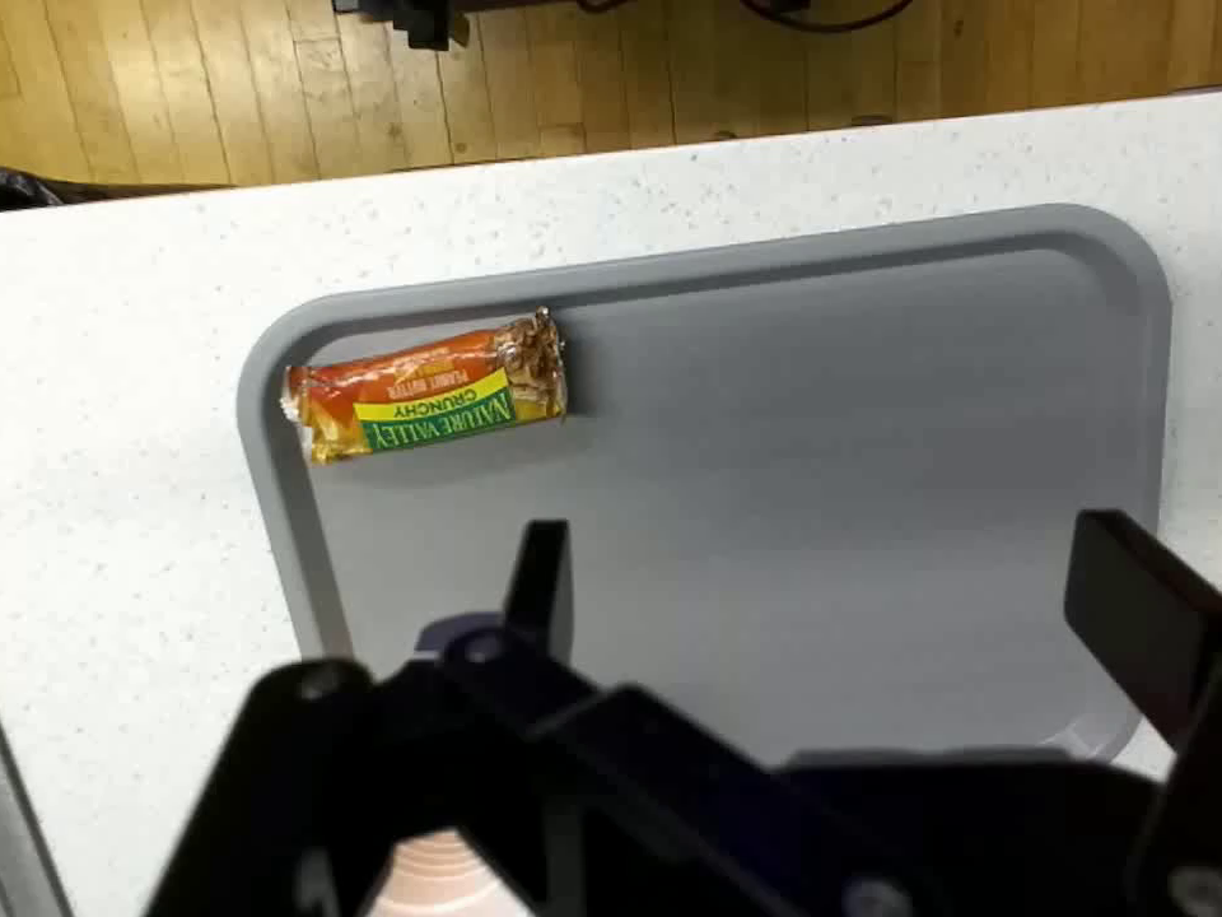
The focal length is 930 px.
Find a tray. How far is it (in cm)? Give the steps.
Location: (867, 396)
Edge pixels: (260, 499), (1159, 479)
Span in the image = sqrt((1159 - 260)^2 + (499 - 479)^2) = 899 px
True span: about 41.4 cm
Depth = focal length * true span / span in the image = 930 * 41.4 / 899 = 42.8 cm
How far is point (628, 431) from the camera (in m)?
0.433
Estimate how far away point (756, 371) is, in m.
0.426
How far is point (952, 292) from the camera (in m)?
0.417
